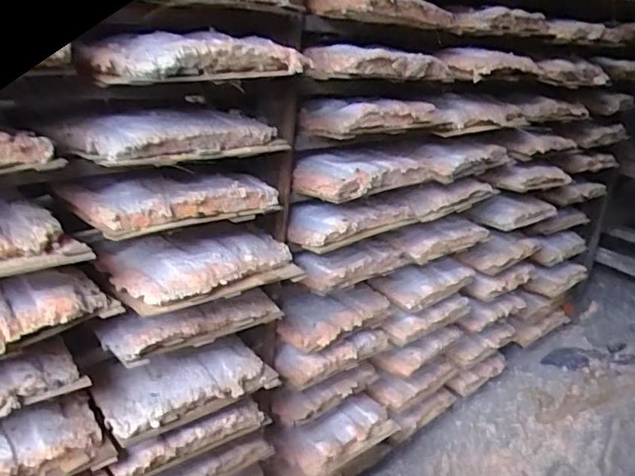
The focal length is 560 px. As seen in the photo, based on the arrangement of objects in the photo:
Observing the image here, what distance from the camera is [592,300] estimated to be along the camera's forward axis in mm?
1795

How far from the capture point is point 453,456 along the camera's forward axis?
1.179m

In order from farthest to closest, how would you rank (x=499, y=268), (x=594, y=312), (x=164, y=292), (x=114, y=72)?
(x=594, y=312), (x=499, y=268), (x=164, y=292), (x=114, y=72)

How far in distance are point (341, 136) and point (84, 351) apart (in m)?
0.419

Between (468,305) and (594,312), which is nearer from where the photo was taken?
(468,305)

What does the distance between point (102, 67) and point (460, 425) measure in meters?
1.078

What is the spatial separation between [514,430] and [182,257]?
3.125 feet

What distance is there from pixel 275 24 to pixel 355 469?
2.547 feet

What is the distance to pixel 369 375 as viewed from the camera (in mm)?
1008

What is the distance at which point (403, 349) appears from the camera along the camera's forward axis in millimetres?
1041

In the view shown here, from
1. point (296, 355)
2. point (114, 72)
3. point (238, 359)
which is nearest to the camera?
point (114, 72)

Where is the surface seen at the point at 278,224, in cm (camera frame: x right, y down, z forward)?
(-5.1, -1.8, 73.5)

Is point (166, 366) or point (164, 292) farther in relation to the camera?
point (166, 366)

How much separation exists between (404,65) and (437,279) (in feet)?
1.445

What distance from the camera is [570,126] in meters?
1.117

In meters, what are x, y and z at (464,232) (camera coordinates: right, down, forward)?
(0.262, -0.010, 1.001)

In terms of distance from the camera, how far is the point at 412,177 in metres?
0.845

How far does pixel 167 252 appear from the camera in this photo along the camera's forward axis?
0.654 m

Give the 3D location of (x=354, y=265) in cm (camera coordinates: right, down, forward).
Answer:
(5.5, 4.1, 83.6)

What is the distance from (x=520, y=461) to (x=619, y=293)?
3.201 ft

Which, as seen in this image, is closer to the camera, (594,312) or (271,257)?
(271,257)

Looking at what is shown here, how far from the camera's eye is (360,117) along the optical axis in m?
0.714

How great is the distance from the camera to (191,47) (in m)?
0.516
